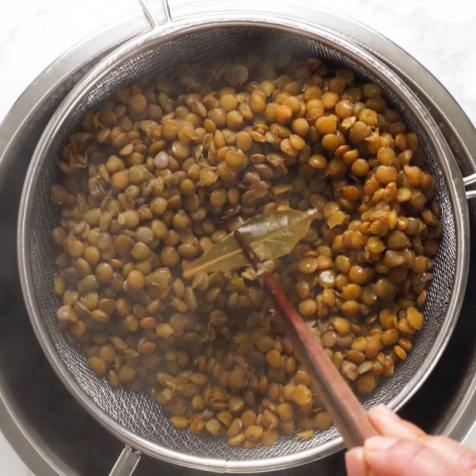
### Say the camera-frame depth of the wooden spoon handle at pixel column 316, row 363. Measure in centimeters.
The camera is 25.7 cm from the wooden spoon handle at pixel column 316, row 363.

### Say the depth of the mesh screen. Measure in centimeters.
The camera is 33.5 cm from the mesh screen.

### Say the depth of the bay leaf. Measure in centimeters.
The camera is 30.5 cm from the bay leaf.

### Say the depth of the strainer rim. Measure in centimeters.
The camera is 31.7 cm from the strainer rim.

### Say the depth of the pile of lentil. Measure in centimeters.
The camera is 33.0 cm from the pile of lentil.

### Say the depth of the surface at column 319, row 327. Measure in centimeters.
The camera is 33.1 cm from the surface at column 319, row 327.

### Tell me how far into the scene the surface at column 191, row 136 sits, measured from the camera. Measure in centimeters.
The depth is 32.4 cm.

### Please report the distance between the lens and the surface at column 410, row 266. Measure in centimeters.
Close to 32.5 cm.

